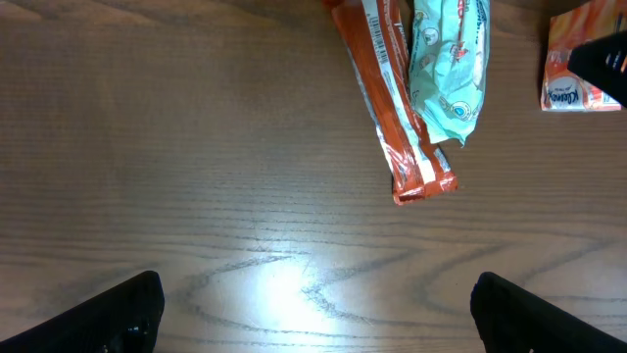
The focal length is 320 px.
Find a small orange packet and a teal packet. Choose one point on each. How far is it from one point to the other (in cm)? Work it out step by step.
Small orange packet: pixel (366, 19), depth ≈ 21.3 cm
Teal packet: pixel (452, 21), depth ≈ 20.5 cm
Offset across the image ≈ 5.4 cm
Depth offset = 21.3 − 20.5 = 0.8 cm
Straight-line distance = √(offset across the image² + depth offset²) = √(5.4² + 0.8²) = 5.5 cm
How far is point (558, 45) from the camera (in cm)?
24.6
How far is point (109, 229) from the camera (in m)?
0.247
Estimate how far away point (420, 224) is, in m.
0.277
